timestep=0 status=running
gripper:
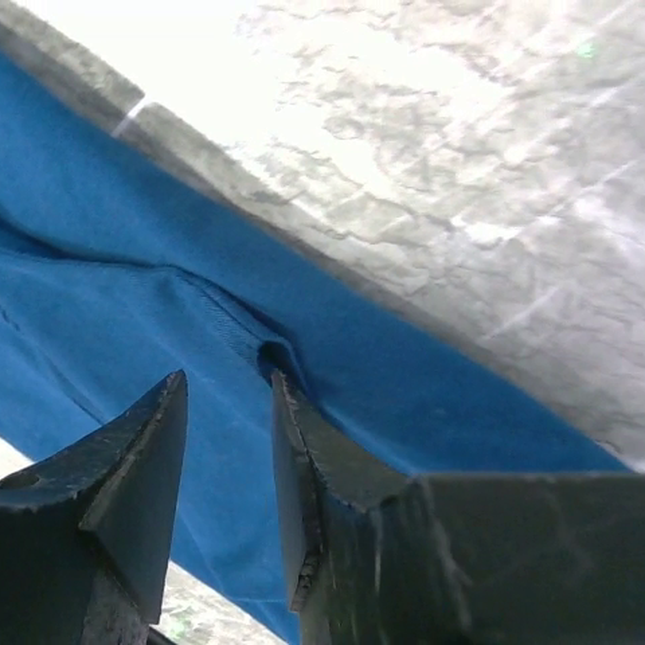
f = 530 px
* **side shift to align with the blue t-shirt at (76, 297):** 2.2 in left
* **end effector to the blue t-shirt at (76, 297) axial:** 1.8 in
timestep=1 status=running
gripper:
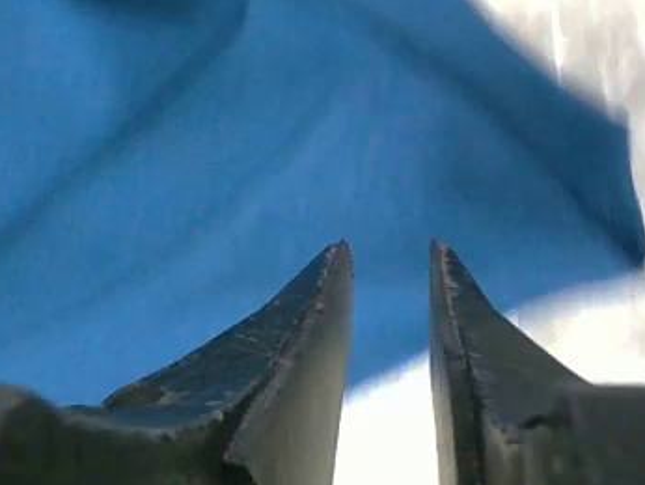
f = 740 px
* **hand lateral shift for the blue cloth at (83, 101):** 3.0 in left
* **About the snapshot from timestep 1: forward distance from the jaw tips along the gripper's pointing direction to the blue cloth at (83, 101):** 1.8 in
